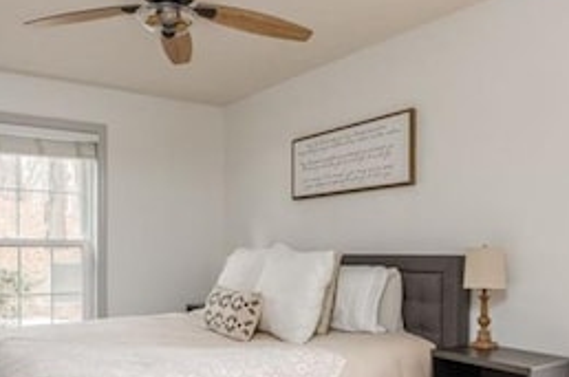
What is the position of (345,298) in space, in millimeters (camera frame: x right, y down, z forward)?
(350, 647, 3472)

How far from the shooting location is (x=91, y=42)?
3.90m

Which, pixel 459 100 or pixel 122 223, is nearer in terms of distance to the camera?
pixel 459 100

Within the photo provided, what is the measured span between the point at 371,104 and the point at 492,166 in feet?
3.46

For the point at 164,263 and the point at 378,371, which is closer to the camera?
the point at 378,371

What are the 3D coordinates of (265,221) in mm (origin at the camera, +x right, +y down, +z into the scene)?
(-153, 291, 4987)

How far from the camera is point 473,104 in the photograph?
3373 millimetres

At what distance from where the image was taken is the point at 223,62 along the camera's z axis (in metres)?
4.33

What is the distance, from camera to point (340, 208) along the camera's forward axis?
168 inches

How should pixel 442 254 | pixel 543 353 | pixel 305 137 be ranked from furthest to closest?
pixel 305 137 > pixel 442 254 > pixel 543 353

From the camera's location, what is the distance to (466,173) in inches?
133

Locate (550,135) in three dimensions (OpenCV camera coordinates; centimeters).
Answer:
(126, -23, 296)

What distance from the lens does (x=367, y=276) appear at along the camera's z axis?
349 cm

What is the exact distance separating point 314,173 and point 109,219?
169 centimetres

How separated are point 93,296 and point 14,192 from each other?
0.97m

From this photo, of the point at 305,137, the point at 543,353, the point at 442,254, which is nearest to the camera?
the point at 543,353

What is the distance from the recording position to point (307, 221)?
14.9 feet

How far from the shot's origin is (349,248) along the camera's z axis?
4.14 meters

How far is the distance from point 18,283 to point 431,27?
11.0 feet

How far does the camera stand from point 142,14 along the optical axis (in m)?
2.73

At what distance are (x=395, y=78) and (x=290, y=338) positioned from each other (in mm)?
1770

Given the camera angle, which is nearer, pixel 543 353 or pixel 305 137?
pixel 543 353

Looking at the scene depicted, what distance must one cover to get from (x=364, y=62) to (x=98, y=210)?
2.32 meters
